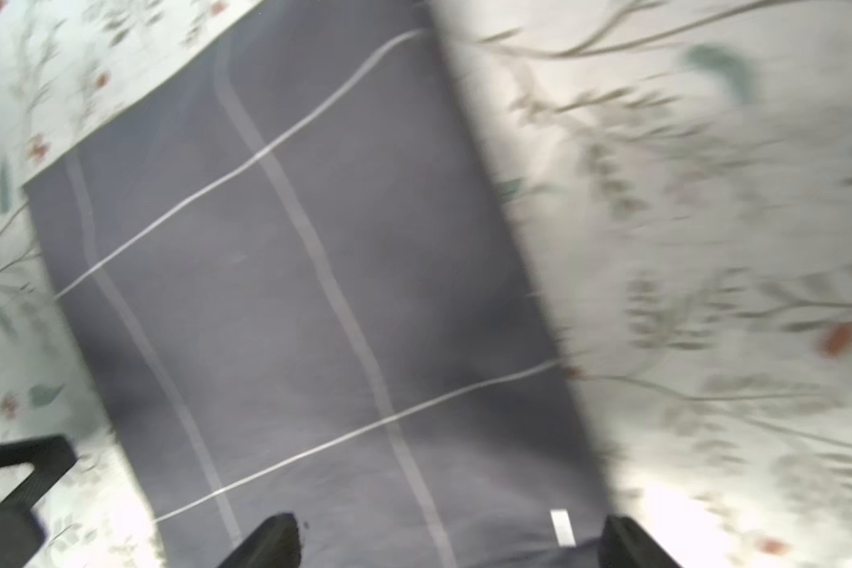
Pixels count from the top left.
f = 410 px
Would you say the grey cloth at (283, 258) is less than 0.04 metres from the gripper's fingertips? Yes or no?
no
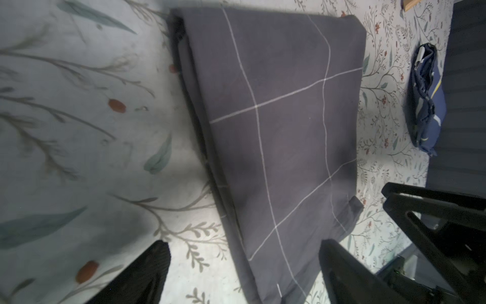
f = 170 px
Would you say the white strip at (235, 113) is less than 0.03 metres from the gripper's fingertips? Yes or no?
no
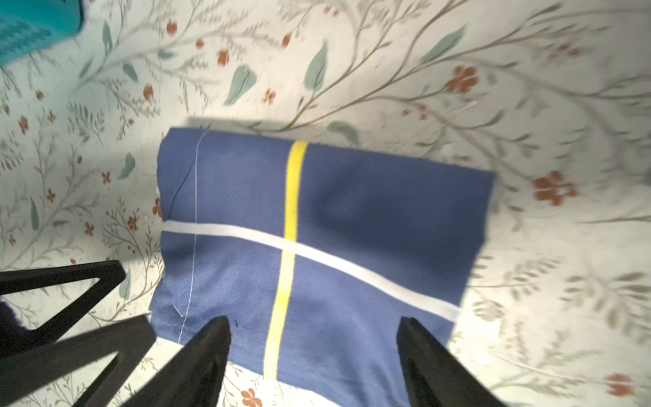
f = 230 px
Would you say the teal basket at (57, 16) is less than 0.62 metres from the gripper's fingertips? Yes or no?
yes
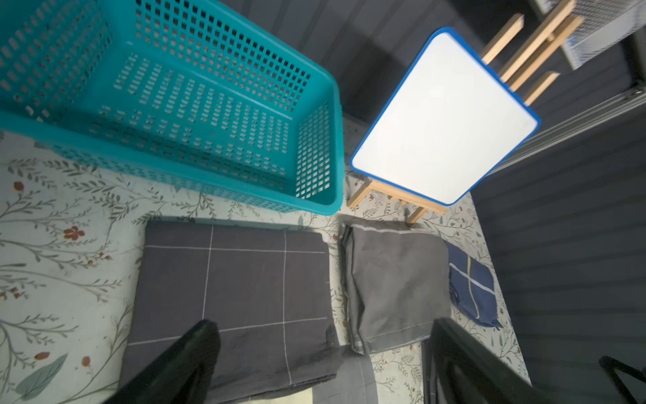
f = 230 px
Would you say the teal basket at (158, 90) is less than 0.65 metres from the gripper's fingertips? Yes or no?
yes
